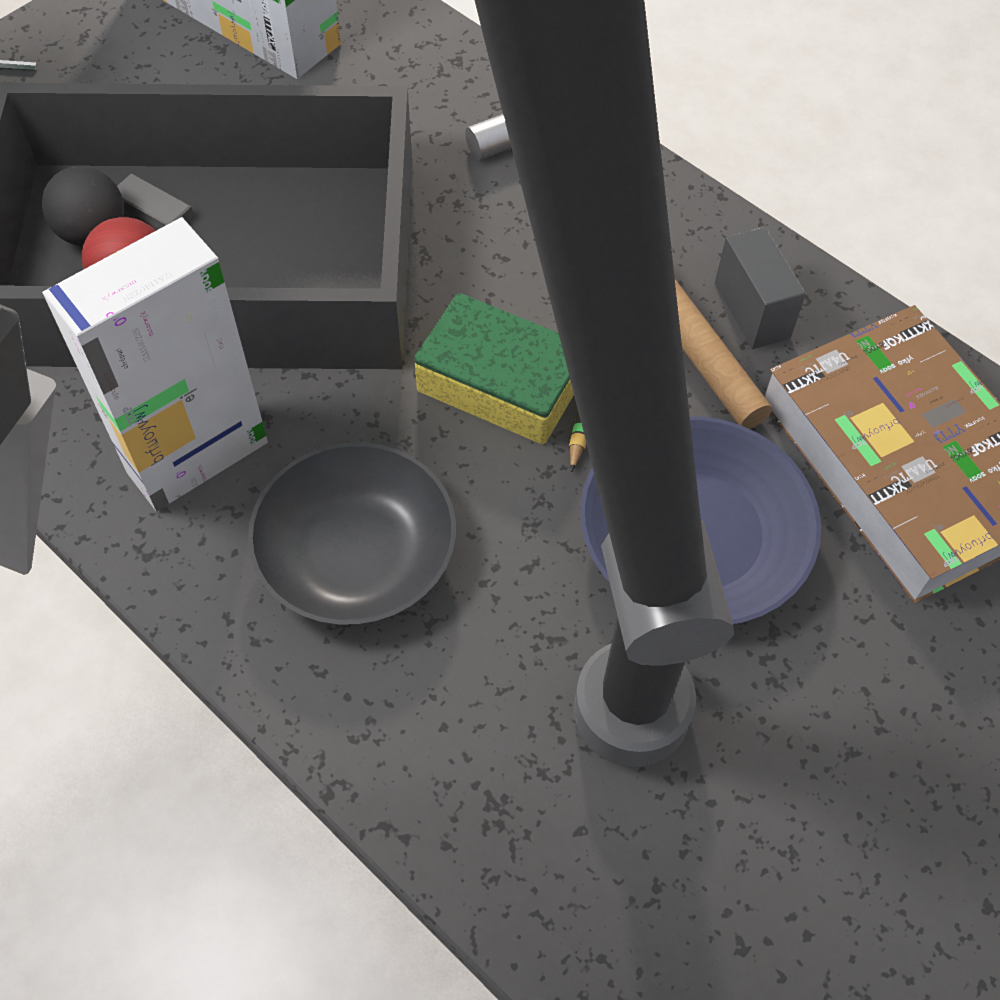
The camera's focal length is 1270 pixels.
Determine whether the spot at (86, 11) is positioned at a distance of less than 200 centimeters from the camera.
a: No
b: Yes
b
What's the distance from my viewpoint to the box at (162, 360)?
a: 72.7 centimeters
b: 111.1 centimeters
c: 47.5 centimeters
a
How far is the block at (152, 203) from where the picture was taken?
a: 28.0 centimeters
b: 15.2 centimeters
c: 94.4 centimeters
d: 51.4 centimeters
c
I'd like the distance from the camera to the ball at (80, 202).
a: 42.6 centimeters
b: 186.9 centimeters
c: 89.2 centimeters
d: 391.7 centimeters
c
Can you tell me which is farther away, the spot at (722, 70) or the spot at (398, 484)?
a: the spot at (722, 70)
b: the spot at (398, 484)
a
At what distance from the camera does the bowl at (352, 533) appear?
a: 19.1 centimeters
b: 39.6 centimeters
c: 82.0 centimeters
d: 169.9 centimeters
c
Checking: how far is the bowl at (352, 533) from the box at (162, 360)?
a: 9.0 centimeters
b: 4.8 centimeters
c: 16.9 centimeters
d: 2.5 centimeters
c
